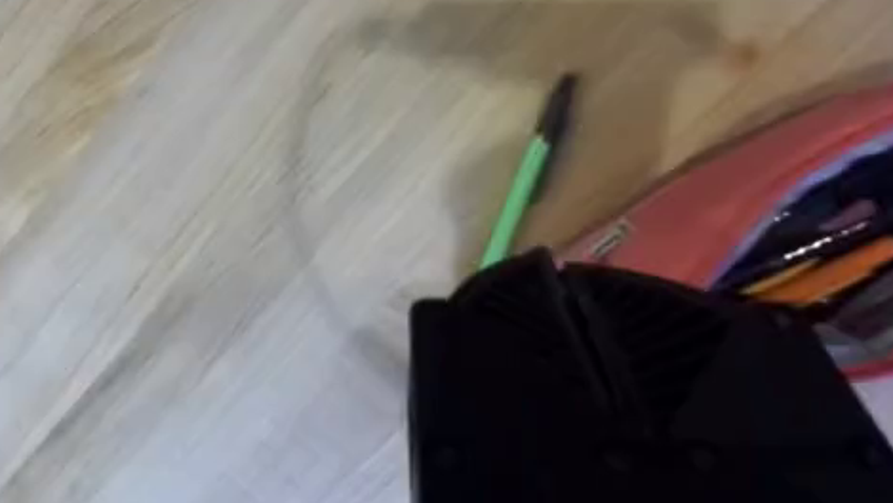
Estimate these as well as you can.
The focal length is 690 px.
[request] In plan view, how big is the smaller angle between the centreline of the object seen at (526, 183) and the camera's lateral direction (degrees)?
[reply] 68 deg
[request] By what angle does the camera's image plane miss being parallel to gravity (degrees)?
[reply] 79 deg
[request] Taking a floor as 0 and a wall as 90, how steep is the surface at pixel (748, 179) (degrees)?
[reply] 77 deg
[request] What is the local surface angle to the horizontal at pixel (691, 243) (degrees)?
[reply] 59 deg
